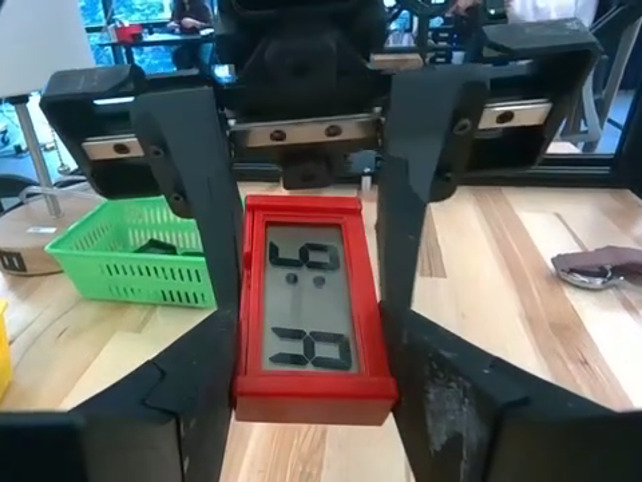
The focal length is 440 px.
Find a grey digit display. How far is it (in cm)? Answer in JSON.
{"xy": [309, 328], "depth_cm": 10.2}
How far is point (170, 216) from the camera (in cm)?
43.8
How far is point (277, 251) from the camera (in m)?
0.12
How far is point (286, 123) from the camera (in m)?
0.16
